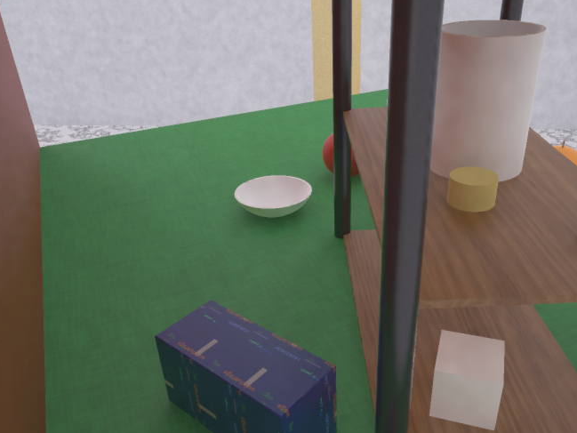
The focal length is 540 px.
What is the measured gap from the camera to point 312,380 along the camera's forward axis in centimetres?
37.3

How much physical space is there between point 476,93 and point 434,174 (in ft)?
0.247

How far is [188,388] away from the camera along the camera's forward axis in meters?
0.421

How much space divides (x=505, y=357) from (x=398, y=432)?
0.192 m

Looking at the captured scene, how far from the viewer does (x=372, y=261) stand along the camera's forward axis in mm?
625

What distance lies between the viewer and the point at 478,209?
1.252ft

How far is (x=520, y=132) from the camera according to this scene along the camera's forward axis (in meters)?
0.412

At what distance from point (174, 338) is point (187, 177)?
0.503 m

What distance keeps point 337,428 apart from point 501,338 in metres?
0.186

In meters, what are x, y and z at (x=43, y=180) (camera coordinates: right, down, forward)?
(-0.412, -0.059, 0.909)

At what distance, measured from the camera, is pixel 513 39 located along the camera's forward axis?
374 mm

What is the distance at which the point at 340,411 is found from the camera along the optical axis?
1.437 feet

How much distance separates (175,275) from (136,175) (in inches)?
13.08

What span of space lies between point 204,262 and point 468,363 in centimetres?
35.1

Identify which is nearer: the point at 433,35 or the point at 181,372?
the point at 433,35

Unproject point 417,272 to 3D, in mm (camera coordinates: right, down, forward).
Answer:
(67, 29, 276)

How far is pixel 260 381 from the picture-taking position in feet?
1.227

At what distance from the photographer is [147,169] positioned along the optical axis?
36.65 inches

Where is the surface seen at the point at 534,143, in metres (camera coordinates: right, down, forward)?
(0.226, -0.067, 0.494)
